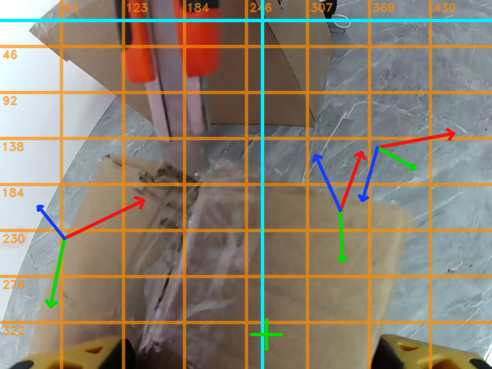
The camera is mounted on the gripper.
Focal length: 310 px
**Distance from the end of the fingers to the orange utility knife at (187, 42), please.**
0.095m

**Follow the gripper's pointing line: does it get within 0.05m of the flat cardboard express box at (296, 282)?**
yes

